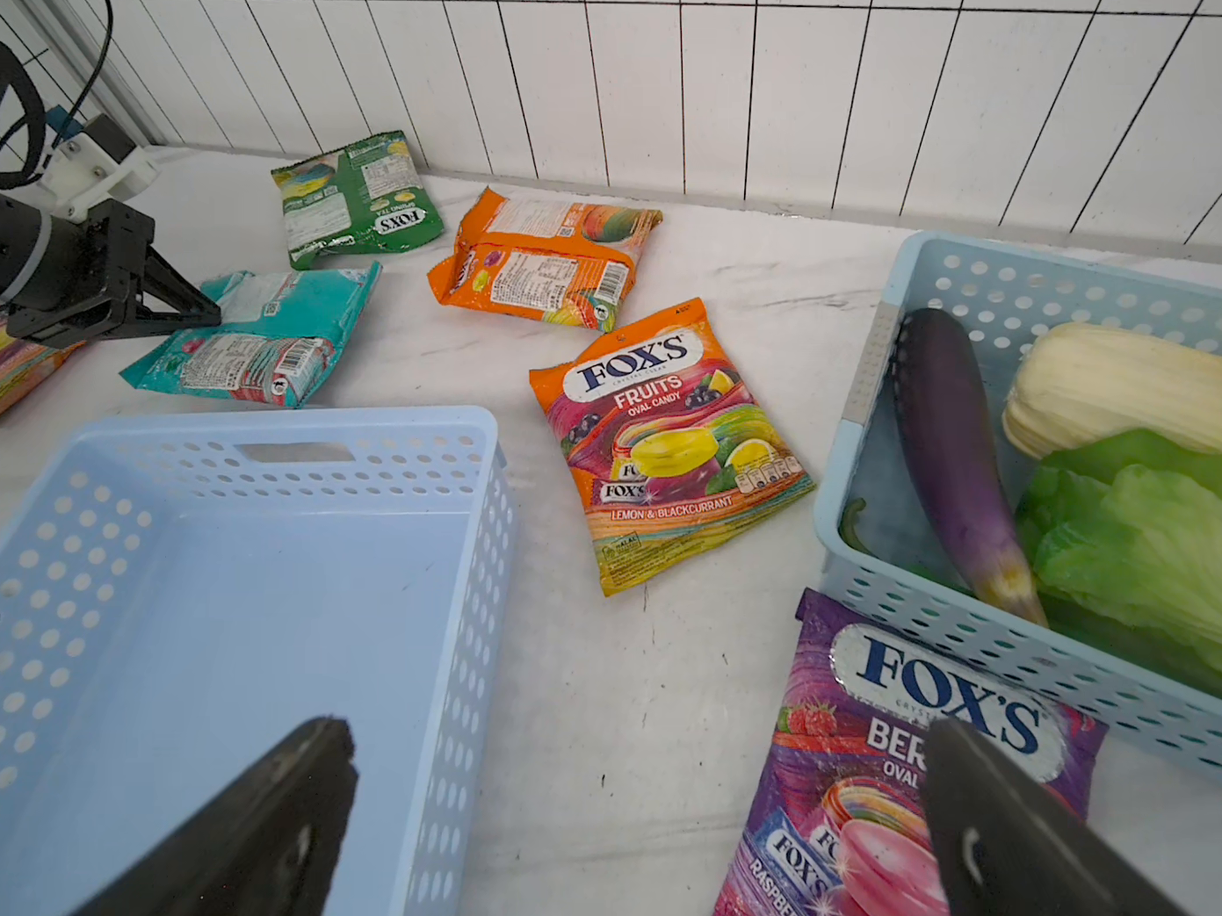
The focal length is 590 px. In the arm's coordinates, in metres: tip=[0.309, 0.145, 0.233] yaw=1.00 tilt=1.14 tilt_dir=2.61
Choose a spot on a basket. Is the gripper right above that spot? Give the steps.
Basket: at (241, 573)
Going straight down, the gripper lands at: (682, 861)
Gap right in the image: about -0.262 m
Gap up in the image: about 0.135 m
Image right, in the arm's axes = (cos(yaw), sin(yaw)) = (cos(1.00), sin(1.00)) = (0.540, 0.841)
Image up, in the arm's axes = (-sin(yaw), cos(yaw)) = (-0.841, 0.540)
Move = gap right * image right + gap up * image up = -0.262 * (0.540, 0.841) + 0.135 * (-0.841, 0.540) = (-0.255, -0.147) m
Goal = tip + move = (0.309, 0.145) + (-0.255, -0.147) = (0.054, -0.002) m
Length of the move = sqrt((-0.255)^2 + (-0.147)^2) = 0.294 m
Lined up (within 0.02 m)? 0.294 >= 0.02, so no
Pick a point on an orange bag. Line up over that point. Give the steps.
Orange bag: at (545, 257)
Going straight down, the gripper lands at: (682, 861)
Gap right in the image: about -0.090 m
Gap up in the image: about 0.362 m
Image right, in the arm's axes = (cos(yaw), sin(yaw)) = (cos(1.00), sin(1.00)) = (0.540, 0.841)
Image up, in the arm's axes = (-sin(yaw), cos(yaw)) = (-0.841, 0.540)
Move = gap right * image right + gap up * image up = -0.090 * (0.540, 0.841) + 0.362 * (-0.841, 0.540) = (-0.353, 0.120) m
Goal = tip + move = (0.309, 0.145) + (-0.353, 0.120) = (-0.044, 0.265) m
Length of the move = sqrt((-0.353)^2 + 0.120^2) = 0.373 m
Already lined up (within 0.02 m)? 0.373 >= 0.02, so no
